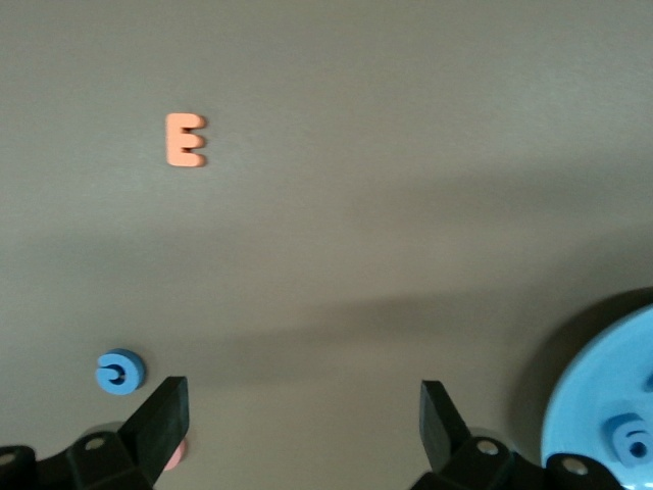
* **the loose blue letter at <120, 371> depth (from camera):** 27.8cm
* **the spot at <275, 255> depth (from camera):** 25.8cm
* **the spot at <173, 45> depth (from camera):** 23.9cm
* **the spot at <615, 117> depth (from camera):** 22.7cm
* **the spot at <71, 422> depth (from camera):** 29.6cm
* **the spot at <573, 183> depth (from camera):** 23.5cm
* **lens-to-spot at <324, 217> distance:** 25.1cm
